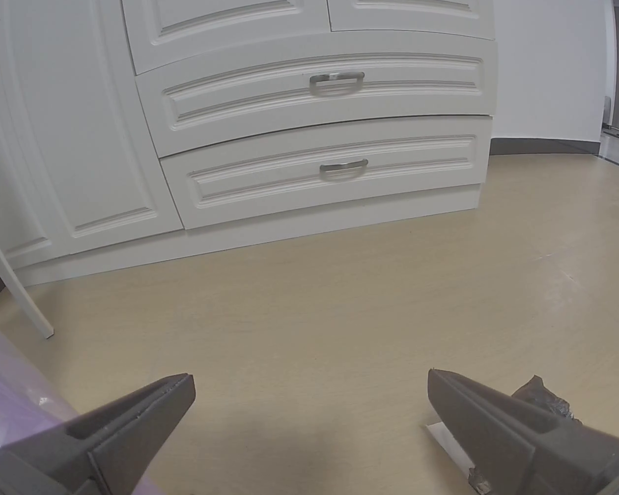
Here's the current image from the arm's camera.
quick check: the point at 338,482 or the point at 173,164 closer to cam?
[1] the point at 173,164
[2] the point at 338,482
[2]
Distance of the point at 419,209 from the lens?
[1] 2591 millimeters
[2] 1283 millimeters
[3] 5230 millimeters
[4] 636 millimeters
[4]
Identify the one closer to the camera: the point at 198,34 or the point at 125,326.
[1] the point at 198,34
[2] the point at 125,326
[1]
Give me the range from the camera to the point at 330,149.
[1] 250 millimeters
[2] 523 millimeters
[2]
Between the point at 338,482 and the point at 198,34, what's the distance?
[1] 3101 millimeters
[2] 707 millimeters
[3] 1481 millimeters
[2]
